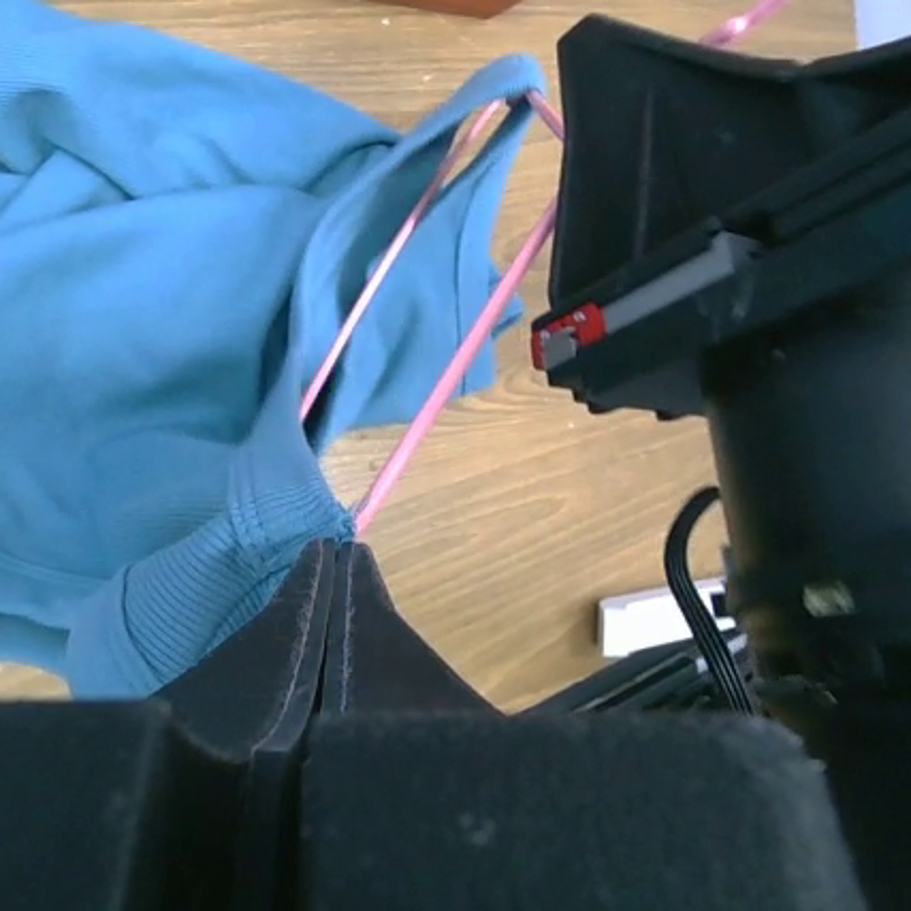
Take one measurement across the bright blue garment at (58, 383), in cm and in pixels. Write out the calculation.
Actual span ~ 23.8 cm
Endpoints: (10, 657), (123, 25)
Apparent span = sqrt((123 - 10)**2 + (657 - 25)**2) = 642 px
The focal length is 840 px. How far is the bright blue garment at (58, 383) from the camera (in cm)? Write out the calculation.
Distance = focal length * actual span / apparent span = 840 * 23.8 / 642 = 31.1 cm
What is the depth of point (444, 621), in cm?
45.1
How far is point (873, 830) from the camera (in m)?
0.116
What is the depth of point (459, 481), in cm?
44.9
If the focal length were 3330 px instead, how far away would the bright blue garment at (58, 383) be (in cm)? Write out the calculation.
Distance = focal length * actual span / apparent span = 3330 * 23.8 / 642 = 123.4 cm
